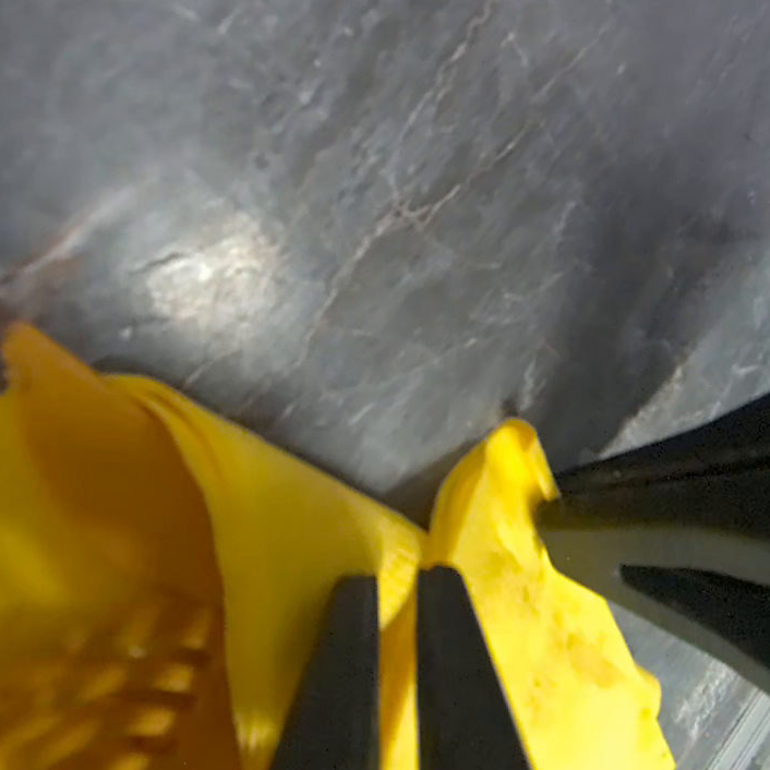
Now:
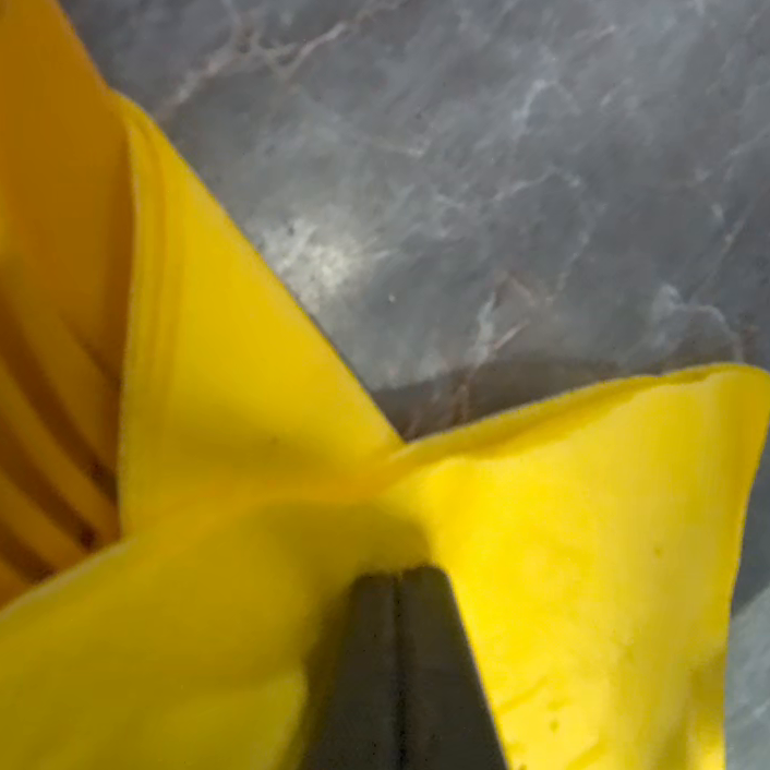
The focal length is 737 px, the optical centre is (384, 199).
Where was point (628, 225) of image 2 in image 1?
[618, 292]
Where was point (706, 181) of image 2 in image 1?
[664, 252]
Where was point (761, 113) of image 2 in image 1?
[698, 200]
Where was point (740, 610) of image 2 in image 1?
hidden
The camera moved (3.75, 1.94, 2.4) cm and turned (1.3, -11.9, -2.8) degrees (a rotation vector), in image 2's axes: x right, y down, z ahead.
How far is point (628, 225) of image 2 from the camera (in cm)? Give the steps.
Match in image 1: (618, 292)
Lens distortion: small
With the camera's turn undone = (618, 292) rotated by (-1.3, 11.9, 2.8) degrees = (796, 335)
Parallax in x = 796 - 628 = 168 px
Pixels from centre = 796 - 384 = 412 px
Depth = (focal length · move right - pixels from centre · move ahead) / parallax = (737 · 3.75 - 412 · 2.4) / 168 = (2763.75 - 988.8) / 168 = 1774.95 / 168 = 10.6 cm
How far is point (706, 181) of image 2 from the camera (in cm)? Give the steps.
Match in image 1: (664, 252)
Lens distortion: small
With the camera's turn undone = (664, 252) rotated by (-1.3, 11.9, 2.8) degrees = (854, 295)
Parallax in x = 854 - 706 = 148 px
Pixels from centre = 854 - 384 = 470 px
Depth = (focal length · move right - pixels from centre · move ahead) / parallax = (737 · 3.75 - 470 · 2.4) / 148 = (2763.75 - 1128) / 148 = 1635.75 / 148 = 11.1 cm
